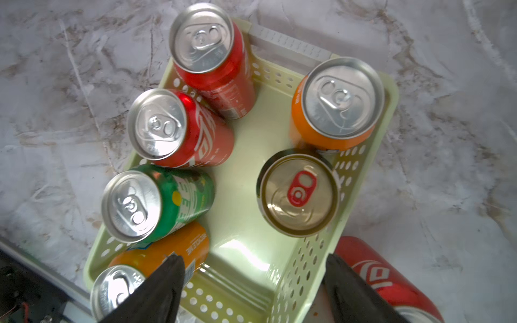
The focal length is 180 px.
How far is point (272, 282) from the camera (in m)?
0.239
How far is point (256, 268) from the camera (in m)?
0.243
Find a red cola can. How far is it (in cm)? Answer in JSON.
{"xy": [209, 53], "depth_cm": 14.5}
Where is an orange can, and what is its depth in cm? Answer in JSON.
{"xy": [338, 99], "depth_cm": 12.6}
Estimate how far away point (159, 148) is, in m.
0.148
